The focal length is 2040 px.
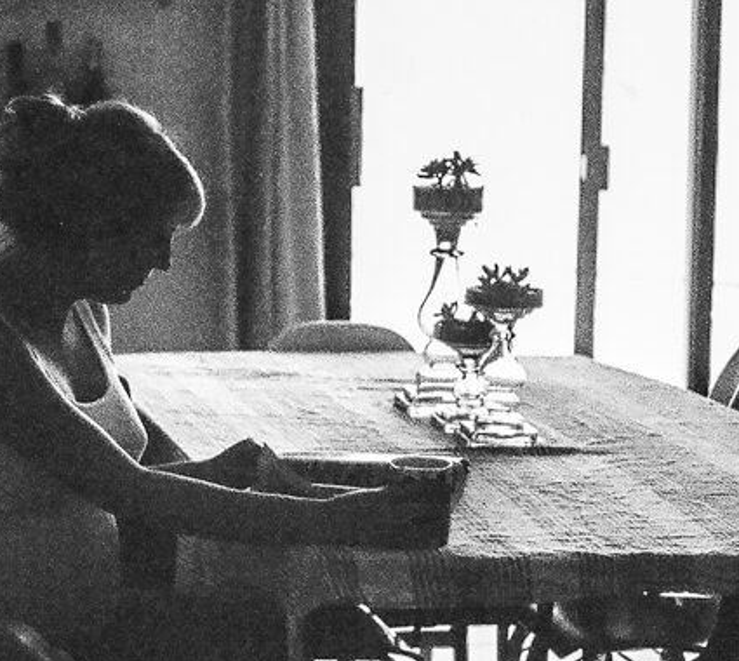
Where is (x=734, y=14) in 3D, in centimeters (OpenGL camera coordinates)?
(95, 82, -534)

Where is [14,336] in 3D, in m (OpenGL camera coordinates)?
(-0.42, -0.01, -2.40)

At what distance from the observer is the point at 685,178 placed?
5384 millimetres

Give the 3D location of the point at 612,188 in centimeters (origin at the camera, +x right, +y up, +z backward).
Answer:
(64, 37, -536)

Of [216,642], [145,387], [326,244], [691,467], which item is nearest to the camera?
[216,642]

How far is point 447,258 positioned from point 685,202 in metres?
2.06

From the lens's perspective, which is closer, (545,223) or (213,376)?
(213,376)

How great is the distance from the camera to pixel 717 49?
209 inches

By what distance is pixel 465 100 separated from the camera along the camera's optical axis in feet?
17.4

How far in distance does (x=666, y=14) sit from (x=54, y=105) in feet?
10.0

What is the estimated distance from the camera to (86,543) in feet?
8.35

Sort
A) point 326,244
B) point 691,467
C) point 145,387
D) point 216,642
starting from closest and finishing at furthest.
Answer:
1. point 216,642
2. point 691,467
3. point 145,387
4. point 326,244

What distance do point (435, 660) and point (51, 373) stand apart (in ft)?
7.52

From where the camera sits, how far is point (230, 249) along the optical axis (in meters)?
4.99

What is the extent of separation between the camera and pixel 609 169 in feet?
17.5

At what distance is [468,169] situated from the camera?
3448mm

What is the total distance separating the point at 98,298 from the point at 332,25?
269 cm

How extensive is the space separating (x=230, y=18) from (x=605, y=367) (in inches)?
58.7

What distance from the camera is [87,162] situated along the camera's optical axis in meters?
2.51

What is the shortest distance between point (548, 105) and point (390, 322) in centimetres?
70

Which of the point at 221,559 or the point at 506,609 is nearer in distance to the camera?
the point at 221,559

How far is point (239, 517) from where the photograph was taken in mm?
2411

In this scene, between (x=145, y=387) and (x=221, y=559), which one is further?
(x=145, y=387)
